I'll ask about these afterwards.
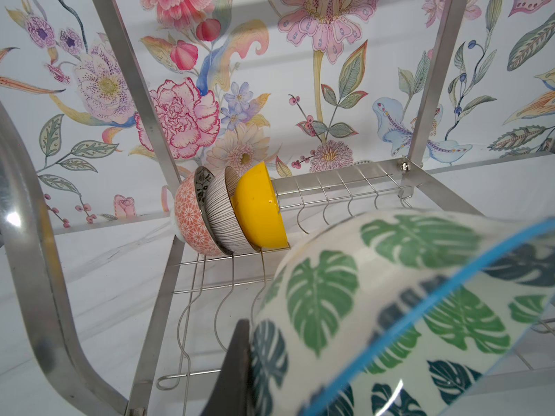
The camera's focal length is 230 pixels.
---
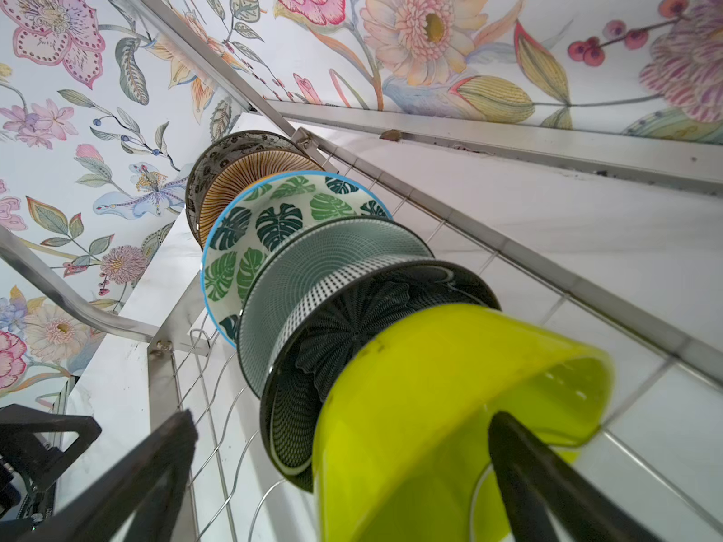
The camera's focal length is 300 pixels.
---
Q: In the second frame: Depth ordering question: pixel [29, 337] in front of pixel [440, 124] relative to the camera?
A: no
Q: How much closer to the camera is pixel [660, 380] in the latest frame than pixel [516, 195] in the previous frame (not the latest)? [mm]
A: 259 millimeters
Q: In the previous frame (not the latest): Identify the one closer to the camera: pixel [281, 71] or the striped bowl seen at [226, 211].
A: the striped bowl seen at [226, 211]
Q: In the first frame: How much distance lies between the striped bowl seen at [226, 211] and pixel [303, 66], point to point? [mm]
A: 287 millimeters
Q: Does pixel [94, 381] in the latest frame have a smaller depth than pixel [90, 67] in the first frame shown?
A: no
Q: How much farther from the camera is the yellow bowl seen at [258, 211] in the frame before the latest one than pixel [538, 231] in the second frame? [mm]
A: 61 millimeters
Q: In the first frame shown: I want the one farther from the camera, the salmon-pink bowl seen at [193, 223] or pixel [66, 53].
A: pixel [66, 53]
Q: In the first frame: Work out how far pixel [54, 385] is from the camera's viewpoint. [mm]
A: 125 millimeters
